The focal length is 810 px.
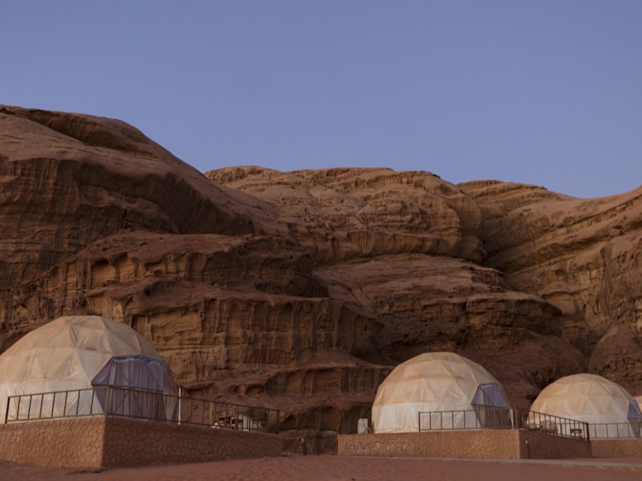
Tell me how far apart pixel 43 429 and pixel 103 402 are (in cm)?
312

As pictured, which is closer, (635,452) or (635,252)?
(635,452)

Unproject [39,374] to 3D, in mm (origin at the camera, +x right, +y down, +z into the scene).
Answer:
(-8436, 4020, 24249)

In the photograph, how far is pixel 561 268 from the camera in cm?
7668

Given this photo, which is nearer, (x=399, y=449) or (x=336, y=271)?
(x=399, y=449)

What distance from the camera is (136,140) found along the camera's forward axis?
64.1m

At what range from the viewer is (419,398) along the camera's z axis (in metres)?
31.8

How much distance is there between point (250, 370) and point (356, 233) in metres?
42.3

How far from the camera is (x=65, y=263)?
44.6m

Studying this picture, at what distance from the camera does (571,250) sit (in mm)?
77069

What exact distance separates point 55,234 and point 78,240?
4.56ft

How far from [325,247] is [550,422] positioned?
157ft

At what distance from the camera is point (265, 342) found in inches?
1593

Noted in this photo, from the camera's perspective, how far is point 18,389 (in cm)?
2423

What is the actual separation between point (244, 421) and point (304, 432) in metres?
5.19

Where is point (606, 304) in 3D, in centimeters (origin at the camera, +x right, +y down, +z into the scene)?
(2387, 533, 6793)

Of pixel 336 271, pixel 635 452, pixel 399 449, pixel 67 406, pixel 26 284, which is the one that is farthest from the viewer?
pixel 336 271

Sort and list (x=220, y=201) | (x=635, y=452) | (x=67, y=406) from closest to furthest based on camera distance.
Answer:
1. (x=67, y=406)
2. (x=635, y=452)
3. (x=220, y=201)

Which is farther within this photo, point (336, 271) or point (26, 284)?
point (336, 271)

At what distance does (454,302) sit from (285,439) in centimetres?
3135

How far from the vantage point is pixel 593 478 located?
2044 centimetres

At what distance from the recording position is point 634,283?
207ft

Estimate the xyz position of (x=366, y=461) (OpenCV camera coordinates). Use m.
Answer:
(1.30, 6.31, 23.15)
